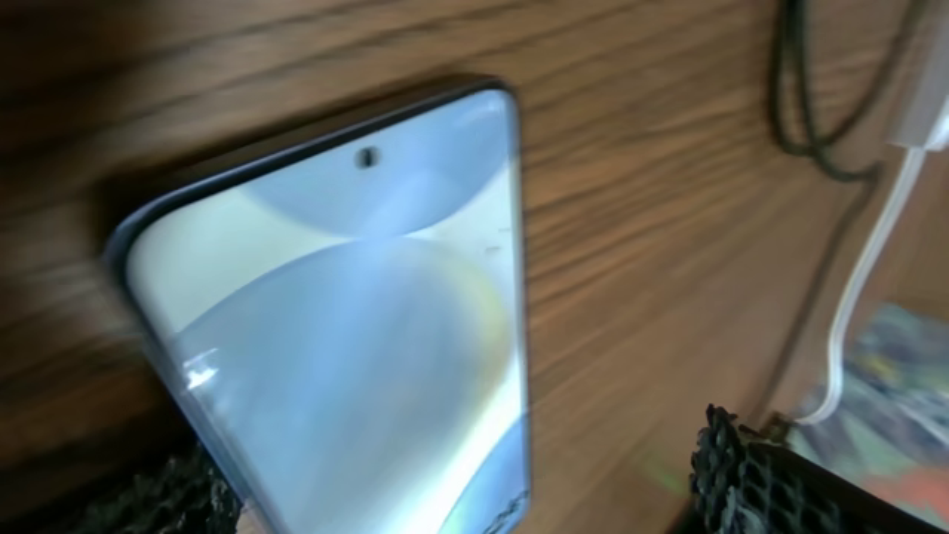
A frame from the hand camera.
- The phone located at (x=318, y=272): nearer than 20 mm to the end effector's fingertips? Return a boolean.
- false
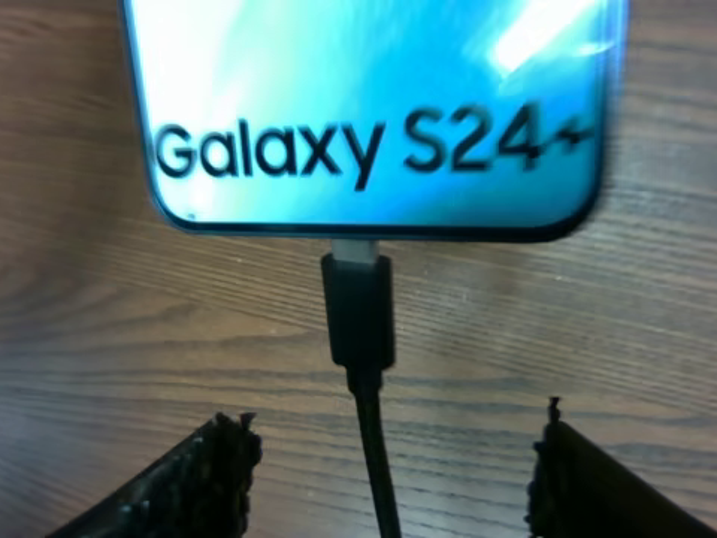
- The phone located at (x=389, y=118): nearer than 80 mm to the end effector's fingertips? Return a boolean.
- true
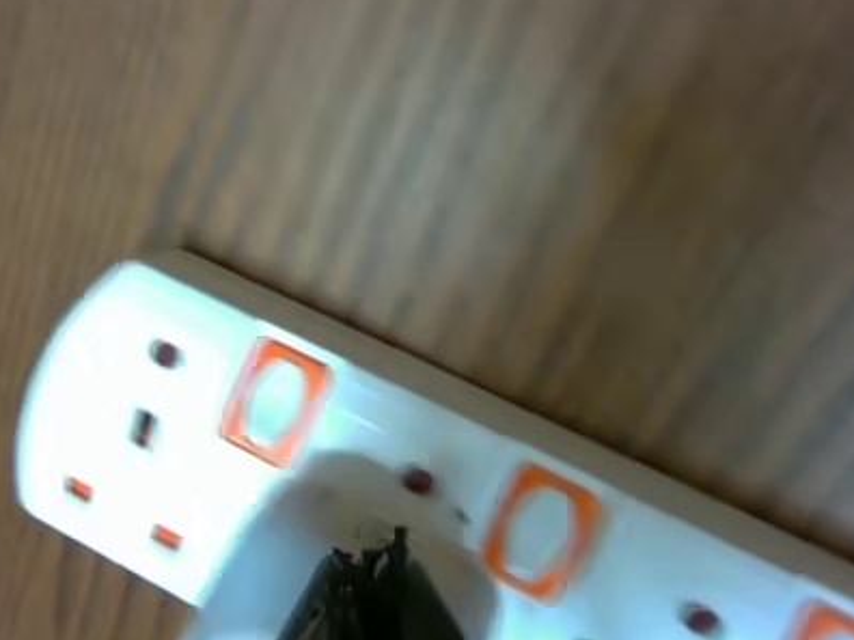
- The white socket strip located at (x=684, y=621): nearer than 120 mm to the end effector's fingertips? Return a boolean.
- true
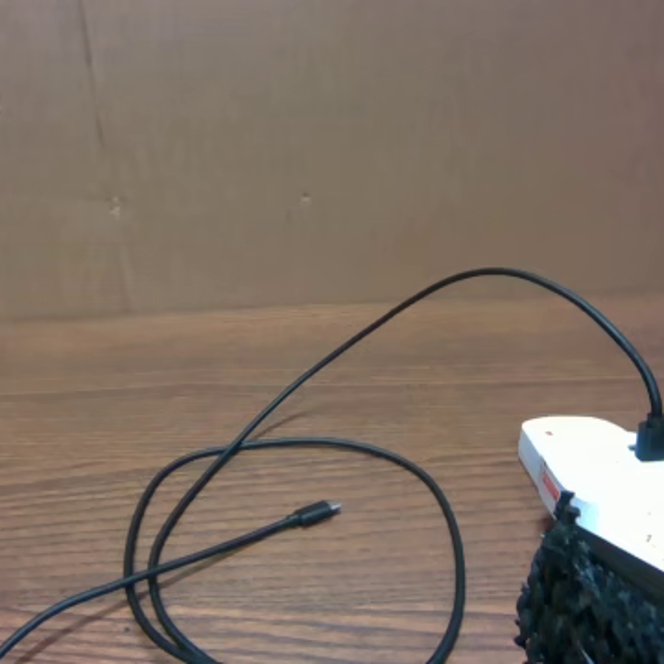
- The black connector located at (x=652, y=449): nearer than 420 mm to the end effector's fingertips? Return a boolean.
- true
